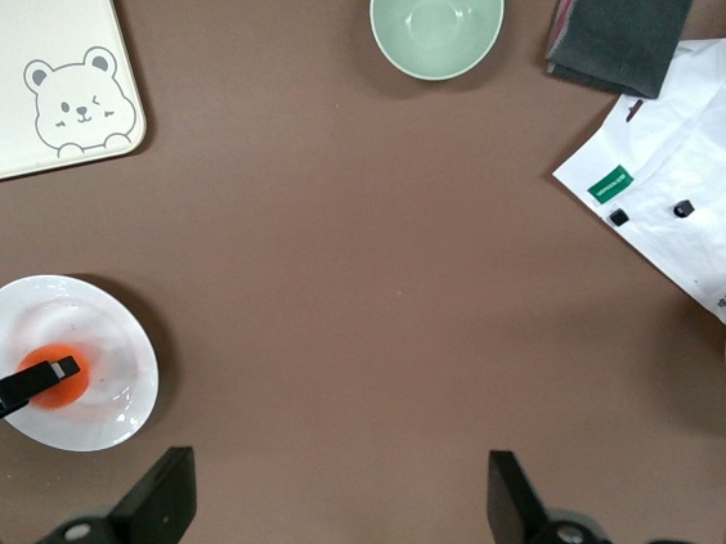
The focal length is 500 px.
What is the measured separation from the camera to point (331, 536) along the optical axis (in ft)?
2.14

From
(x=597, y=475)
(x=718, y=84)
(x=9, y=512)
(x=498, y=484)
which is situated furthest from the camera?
(x=9, y=512)

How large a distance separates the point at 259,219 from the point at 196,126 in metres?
0.12

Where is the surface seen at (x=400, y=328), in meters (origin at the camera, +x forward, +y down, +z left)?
(0.577, 0.066, -0.044)

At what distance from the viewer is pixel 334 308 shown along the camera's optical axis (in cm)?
57.9

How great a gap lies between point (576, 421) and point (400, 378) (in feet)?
0.71

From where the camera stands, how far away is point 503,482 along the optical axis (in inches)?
5.01

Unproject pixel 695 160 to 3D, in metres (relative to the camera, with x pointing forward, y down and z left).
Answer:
(0.503, -0.116, -0.345)

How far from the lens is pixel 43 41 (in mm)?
537

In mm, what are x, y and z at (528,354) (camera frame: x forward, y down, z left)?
(572, 96, -193)

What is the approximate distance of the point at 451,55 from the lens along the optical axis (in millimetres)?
491

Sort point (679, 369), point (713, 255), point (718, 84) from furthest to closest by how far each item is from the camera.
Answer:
1. point (679, 369)
2. point (713, 255)
3. point (718, 84)

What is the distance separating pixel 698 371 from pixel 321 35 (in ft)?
1.84

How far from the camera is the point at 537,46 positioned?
19.60 inches

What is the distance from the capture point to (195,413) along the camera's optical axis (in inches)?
24.69

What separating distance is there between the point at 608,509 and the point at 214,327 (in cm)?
54.0

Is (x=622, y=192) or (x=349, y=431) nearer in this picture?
(x=622, y=192)

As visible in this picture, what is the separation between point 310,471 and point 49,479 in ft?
1.17

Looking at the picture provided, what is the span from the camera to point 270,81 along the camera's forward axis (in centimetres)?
52.8

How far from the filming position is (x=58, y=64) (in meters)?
0.54

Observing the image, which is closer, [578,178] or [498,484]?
[498,484]

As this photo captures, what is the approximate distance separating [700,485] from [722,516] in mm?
54

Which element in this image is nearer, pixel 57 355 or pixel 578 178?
pixel 578 178
